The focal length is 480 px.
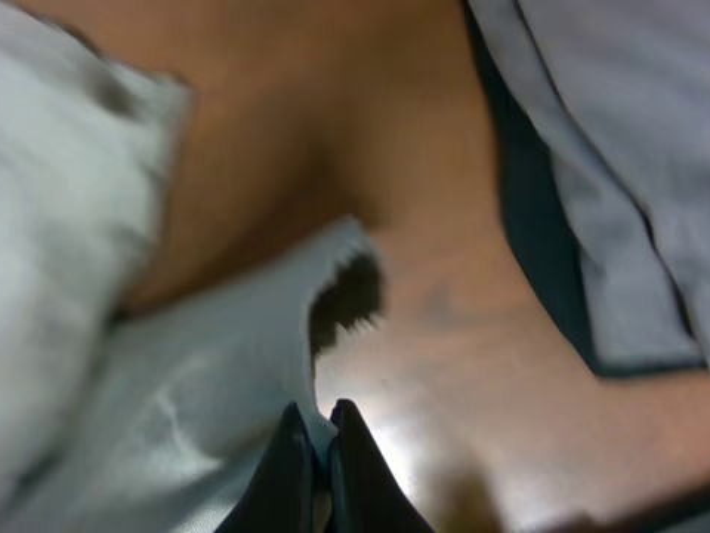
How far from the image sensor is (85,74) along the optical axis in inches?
12.92

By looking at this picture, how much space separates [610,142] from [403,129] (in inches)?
5.16

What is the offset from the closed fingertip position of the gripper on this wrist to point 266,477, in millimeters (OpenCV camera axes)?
(-4, -6, -30)

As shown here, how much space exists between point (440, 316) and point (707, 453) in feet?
0.641

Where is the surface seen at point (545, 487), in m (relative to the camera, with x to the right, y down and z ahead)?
(0.132, 0.154, 0.344)

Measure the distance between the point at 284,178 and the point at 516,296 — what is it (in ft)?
0.614

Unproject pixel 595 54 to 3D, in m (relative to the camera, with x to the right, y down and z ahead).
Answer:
(0.143, -0.127, 0.295)

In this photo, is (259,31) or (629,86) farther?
(259,31)

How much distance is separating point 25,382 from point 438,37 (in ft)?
1.210

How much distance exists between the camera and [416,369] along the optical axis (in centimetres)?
35.1

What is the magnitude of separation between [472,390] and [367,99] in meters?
0.222

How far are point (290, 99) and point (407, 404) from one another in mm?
240

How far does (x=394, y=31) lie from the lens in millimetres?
348

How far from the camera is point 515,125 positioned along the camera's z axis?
0.331 meters

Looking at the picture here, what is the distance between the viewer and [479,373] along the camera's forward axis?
0.347m

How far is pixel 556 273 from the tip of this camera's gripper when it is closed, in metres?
0.271

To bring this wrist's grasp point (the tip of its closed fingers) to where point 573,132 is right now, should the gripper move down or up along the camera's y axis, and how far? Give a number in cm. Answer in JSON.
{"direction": "up", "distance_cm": 11.7}

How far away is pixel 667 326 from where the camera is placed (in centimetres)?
30.8

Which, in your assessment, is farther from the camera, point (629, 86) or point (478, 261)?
point (478, 261)

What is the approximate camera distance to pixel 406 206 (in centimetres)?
35.0

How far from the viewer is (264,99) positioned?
1.168 feet

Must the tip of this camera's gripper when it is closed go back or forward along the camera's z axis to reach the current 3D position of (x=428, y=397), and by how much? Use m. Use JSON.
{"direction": "forward", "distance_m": 0.255}

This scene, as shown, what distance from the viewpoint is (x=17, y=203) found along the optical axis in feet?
1.019

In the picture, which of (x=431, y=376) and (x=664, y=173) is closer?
(x=664, y=173)

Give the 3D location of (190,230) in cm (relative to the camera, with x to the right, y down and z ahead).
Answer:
(-12.8, -2.8, 36.2)
